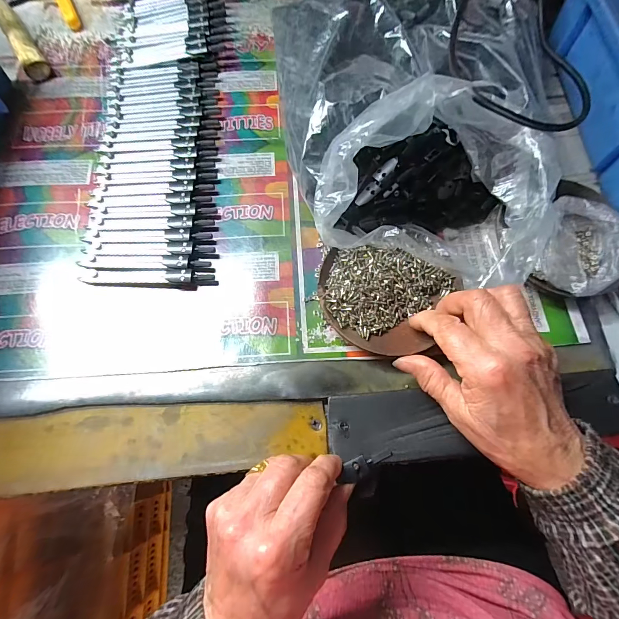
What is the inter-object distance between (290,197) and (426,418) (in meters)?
0.232

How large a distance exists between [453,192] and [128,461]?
0.346 m

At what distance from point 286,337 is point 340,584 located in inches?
9.54

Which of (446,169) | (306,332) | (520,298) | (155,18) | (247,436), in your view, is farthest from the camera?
(155,18)

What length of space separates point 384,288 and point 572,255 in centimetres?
15.6

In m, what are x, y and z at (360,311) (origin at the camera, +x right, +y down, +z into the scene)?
(0.041, 0.002, 0.275)

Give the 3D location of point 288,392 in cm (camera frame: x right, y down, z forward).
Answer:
(-1.6, 6.5, 25.9)

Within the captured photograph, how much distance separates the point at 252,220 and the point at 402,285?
0.152 meters

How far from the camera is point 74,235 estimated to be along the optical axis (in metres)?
0.318

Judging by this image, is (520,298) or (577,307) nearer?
(520,298)

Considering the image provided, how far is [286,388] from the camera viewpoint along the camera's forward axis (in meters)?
0.261

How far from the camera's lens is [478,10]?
327 millimetres

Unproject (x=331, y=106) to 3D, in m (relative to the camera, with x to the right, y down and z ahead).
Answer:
(0.018, -0.161, 0.286)

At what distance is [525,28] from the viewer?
1.081 feet

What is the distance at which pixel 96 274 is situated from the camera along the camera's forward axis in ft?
0.979

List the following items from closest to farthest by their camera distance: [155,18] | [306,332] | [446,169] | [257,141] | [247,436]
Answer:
[247,436]
[306,332]
[446,169]
[257,141]
[155,18]

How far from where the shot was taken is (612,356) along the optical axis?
0.281 metres

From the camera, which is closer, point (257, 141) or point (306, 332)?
point (306, 332)

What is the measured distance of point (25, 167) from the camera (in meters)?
0.344

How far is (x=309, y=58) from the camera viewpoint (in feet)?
1.047

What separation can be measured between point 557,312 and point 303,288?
21.9 cm

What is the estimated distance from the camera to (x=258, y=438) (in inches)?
9.85
